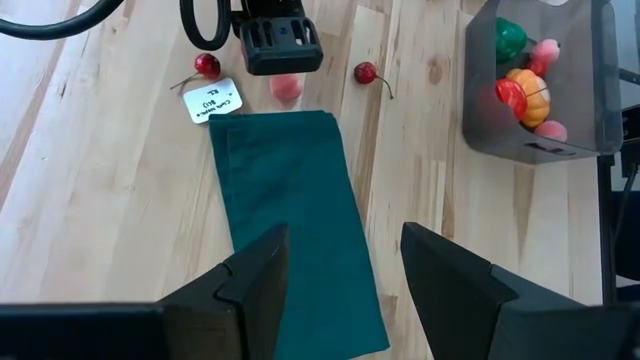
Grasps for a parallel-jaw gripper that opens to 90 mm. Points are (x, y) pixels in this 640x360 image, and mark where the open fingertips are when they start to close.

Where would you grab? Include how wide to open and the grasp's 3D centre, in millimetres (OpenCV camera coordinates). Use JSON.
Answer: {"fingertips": [[346, 63], [379, 89]], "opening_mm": 46, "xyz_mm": [46, -119, 361]}

